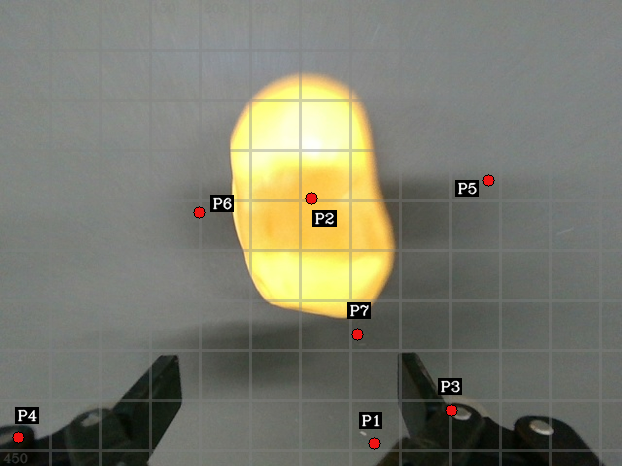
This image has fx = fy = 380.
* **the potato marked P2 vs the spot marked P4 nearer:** The spot marked P4.
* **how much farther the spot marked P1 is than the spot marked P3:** 0.098 m.
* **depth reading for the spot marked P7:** 0.188 m.
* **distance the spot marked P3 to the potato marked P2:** 0.079 m.
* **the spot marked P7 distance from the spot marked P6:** 0.096 m.
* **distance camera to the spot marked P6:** 0.170 m.
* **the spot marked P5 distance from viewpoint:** 0.169 m.
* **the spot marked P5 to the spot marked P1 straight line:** 0.151 m.
